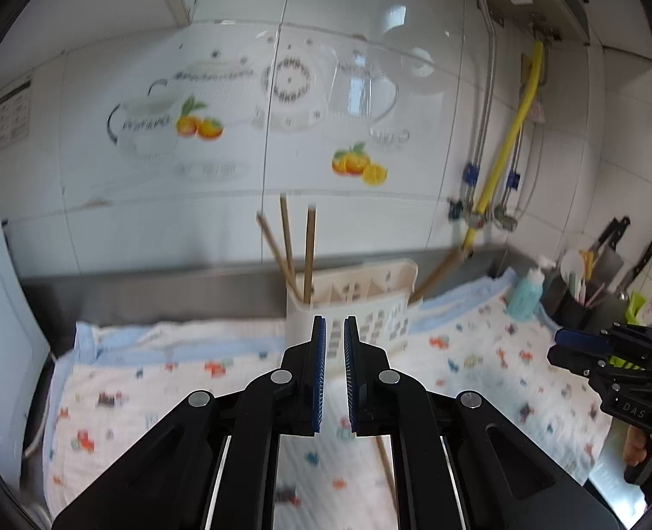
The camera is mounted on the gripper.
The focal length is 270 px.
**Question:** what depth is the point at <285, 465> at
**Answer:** Roughly 23.7cm.

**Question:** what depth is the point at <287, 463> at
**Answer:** Roughly 23.9cm.

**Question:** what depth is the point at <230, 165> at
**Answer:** Roughly 32.8cm.

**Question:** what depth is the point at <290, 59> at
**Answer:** Roughly 27.8cm.

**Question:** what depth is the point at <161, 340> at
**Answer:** Roughly 35.0cm.

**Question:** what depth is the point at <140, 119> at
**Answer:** Roughly 24.7cm.

